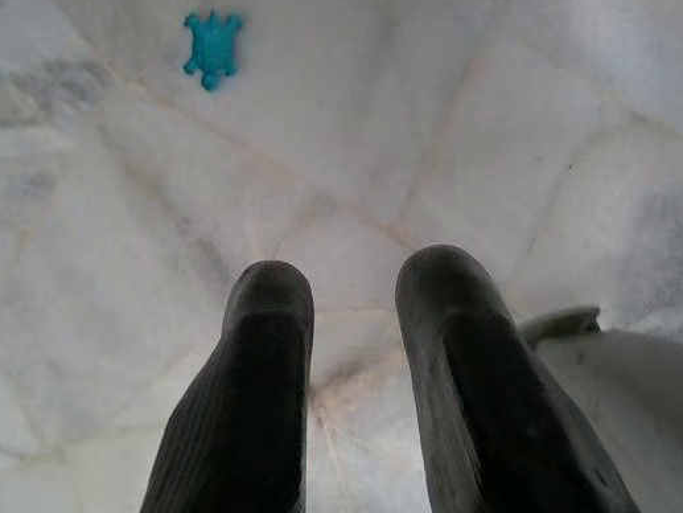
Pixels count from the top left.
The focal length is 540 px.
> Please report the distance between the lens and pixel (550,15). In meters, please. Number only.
0.597
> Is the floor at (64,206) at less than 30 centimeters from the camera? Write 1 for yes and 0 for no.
0
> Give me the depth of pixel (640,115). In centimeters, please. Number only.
59.0
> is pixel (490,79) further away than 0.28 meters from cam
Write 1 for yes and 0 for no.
1
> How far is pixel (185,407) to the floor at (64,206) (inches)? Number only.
28.0
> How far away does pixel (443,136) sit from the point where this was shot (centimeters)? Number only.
61.6
